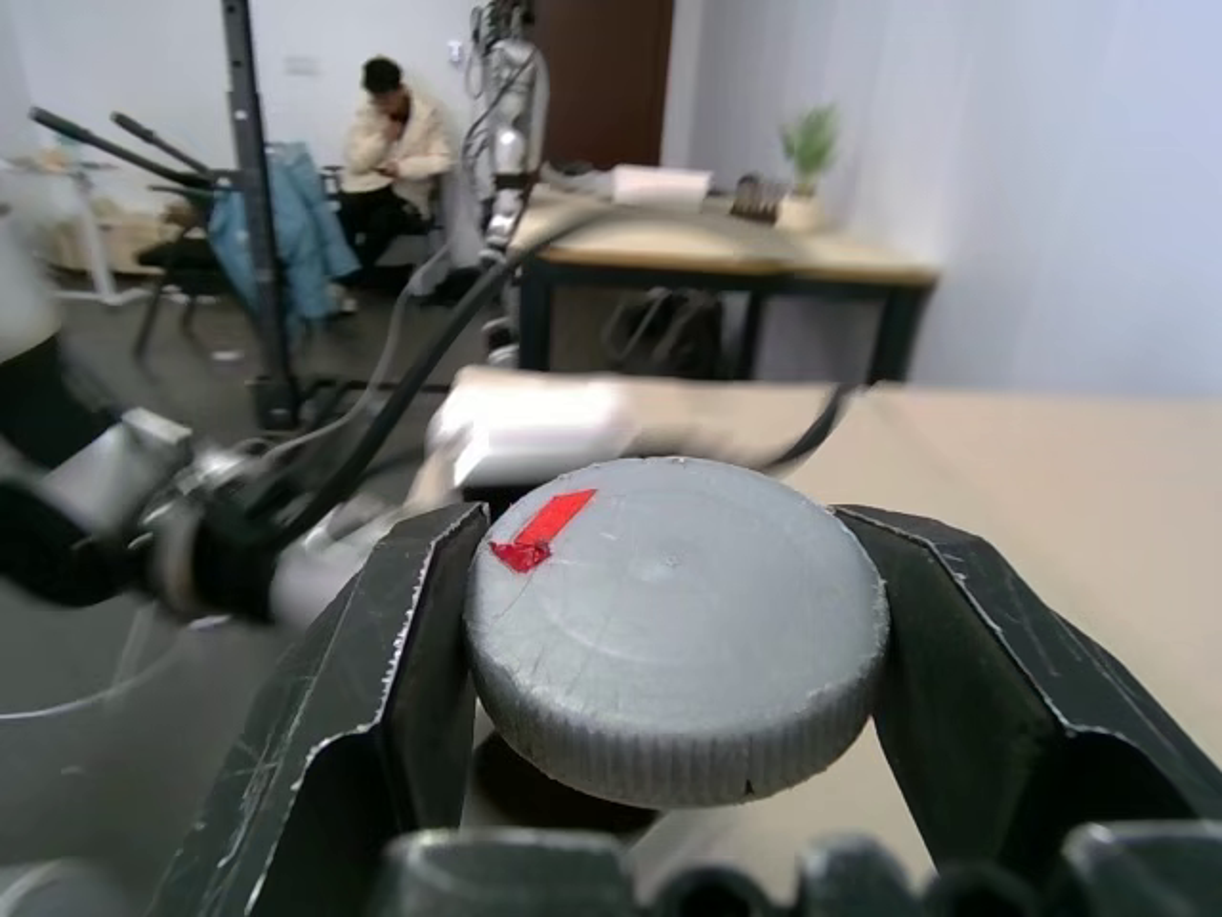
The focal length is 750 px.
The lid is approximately forty-four millimetres in width.
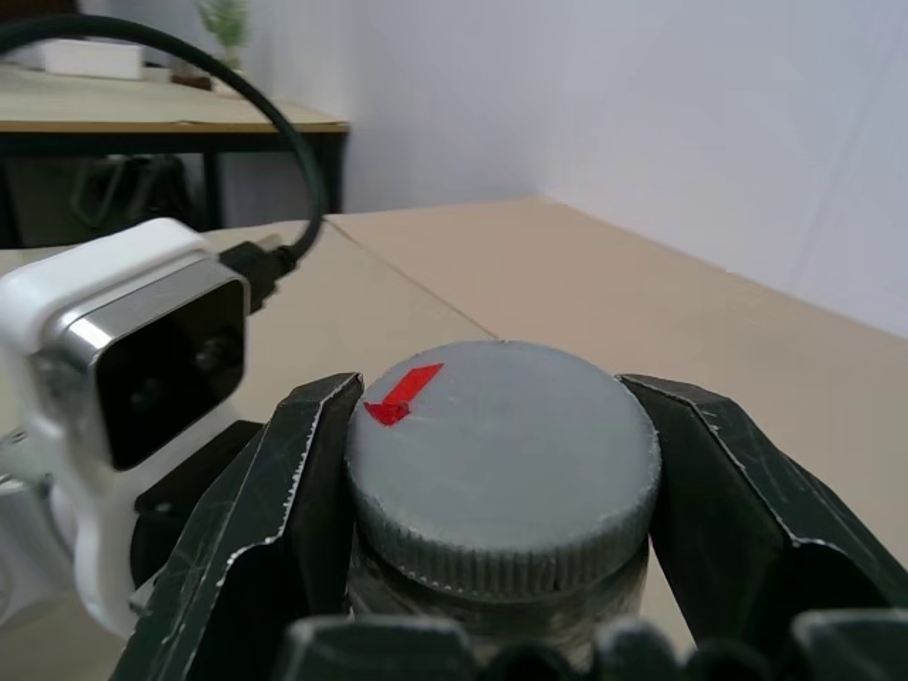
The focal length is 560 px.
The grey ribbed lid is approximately forty-two millimetres in width.
